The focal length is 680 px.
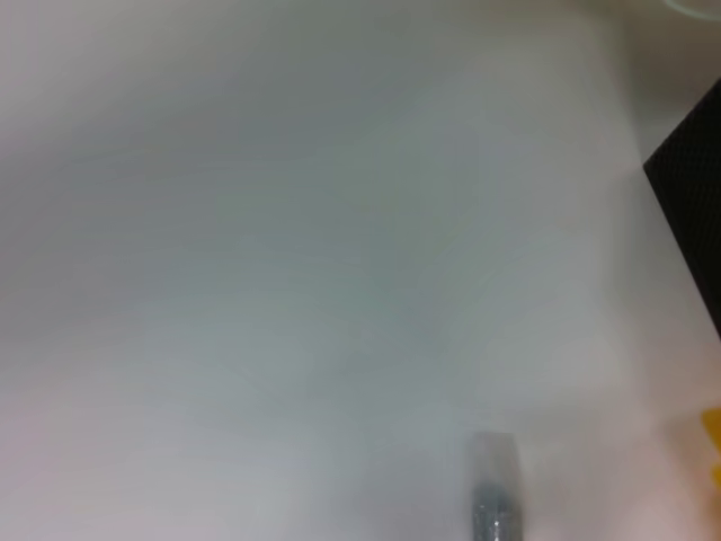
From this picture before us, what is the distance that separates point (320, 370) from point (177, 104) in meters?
0.107

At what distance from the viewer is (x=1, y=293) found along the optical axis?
0.724ft

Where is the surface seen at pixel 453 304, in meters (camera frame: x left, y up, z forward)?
(-0.028, -0.011, 0.223)

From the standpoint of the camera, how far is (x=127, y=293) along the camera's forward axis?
0.221 metres

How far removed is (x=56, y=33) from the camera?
0.817 ft

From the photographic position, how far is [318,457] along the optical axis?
0.682 feet

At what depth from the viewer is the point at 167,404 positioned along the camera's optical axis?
0.694ft

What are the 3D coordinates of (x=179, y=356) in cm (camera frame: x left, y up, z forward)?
(5.9, -2.7, 21.6)

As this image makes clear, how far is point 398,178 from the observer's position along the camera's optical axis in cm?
23.6

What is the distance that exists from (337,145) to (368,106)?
19 mm

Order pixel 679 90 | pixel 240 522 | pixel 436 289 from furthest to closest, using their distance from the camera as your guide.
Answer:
pixel 679 90, pixel 436 289, pixel 240 522

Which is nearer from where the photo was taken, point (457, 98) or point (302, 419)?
point (302, 419)

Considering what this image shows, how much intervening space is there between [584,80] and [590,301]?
8.3cm

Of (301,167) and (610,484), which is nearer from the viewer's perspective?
(610,484)

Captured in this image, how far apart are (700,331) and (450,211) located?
89 mm

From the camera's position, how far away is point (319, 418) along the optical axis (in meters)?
0.211

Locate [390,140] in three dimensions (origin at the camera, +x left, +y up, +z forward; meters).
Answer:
(-0.008, 0.046, 0.240)

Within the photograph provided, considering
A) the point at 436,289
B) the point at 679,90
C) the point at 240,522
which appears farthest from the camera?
the point at 679,90

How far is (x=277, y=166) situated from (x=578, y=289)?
4.31 inches

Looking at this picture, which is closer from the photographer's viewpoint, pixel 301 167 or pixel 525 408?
pixel 525 408

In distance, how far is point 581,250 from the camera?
22.9cm

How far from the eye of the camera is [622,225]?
23.2 centimetres
